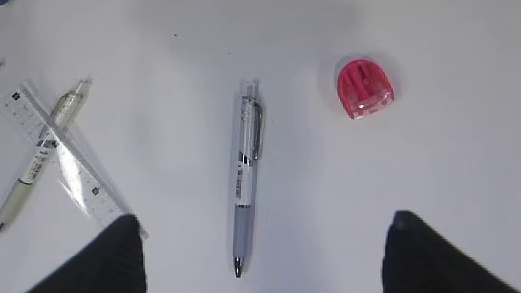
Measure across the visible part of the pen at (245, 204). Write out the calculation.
Physical size ≈ 14.9 cm
Endpoints: (241, 274), (253, 81)
Apparent size = √((253 - 241)² + (274 - 81)²) = 193 px
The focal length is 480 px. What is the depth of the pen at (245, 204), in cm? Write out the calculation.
Depth = focal length · physical size / apparent size = 480 · 14.9 / 193 = 37.1 cm
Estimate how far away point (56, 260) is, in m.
0.41
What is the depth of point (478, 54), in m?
0.35
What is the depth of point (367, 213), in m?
0.36
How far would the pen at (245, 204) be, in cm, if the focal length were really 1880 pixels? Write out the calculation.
Depth = focal length · physical size / apparent size = 1880 · 14.9 / 193 = 145.1 cm
